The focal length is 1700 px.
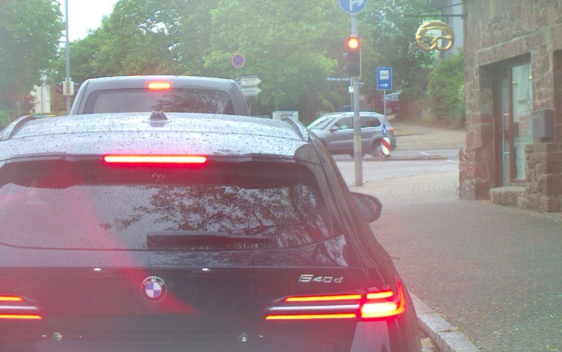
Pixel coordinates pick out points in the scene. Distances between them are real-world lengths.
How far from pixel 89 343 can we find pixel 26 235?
385 millimetres

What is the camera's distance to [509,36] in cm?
2484

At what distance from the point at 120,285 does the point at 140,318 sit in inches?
4.8

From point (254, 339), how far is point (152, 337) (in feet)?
1.05

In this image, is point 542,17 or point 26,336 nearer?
point 26,336

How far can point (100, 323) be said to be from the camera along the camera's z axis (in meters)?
5.30

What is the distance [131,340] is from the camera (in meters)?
5.27

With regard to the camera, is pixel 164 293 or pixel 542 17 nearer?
pixel 164 293

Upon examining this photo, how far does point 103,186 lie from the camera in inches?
209

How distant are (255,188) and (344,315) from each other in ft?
1.60

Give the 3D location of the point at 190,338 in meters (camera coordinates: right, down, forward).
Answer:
(-0.28, 0.50, 5.30)

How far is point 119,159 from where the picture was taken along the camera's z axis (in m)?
5.26

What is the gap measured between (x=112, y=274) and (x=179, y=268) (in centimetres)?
21

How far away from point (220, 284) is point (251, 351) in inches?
9.2

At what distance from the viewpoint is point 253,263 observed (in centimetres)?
528

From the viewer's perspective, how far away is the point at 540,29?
75.0 feet

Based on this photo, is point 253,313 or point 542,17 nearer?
point 253,313

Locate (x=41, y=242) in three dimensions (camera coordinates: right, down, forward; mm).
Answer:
(-749, 205, 5308)

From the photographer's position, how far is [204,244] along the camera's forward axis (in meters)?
5.33

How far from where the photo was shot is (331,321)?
5348 mm

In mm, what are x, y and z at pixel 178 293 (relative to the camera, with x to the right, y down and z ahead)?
(-319, 364, 5294)
